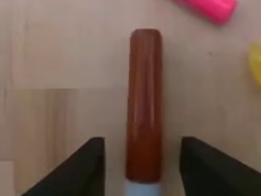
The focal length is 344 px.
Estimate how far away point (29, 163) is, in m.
0.12
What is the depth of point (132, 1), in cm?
11.0
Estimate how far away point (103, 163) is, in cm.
9.4
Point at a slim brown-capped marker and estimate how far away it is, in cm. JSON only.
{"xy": [144, 108], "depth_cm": 9.9}
